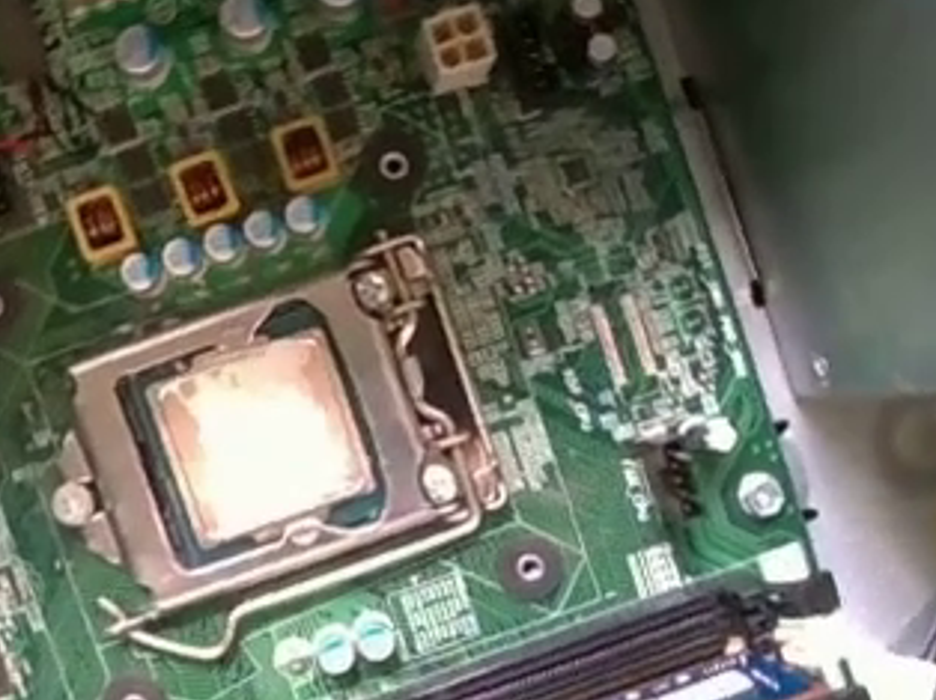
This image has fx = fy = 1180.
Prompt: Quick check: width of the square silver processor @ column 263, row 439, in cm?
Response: 3.3 centimetres

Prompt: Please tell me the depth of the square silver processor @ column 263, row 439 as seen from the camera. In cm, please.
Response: Roughly 20.4 centimetres from the viewpoint.

